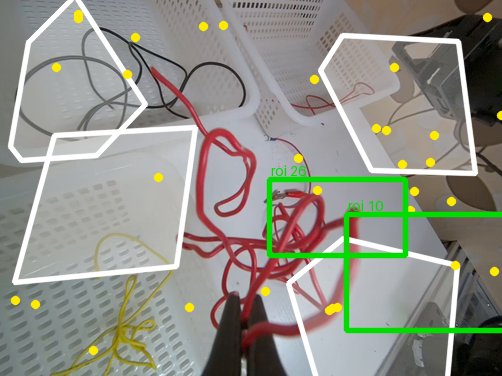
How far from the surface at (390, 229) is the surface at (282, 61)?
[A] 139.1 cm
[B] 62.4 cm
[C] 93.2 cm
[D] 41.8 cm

D

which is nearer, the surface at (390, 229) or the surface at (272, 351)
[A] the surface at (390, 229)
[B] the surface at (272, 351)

B

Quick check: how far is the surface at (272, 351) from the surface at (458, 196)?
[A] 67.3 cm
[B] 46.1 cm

A

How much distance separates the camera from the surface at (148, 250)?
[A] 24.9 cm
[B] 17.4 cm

A

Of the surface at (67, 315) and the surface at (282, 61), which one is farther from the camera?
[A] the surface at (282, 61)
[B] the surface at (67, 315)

A

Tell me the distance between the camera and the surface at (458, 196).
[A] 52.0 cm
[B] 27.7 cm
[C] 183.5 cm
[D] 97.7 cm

A

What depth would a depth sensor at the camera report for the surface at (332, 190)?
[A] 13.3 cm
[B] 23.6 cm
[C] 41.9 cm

C

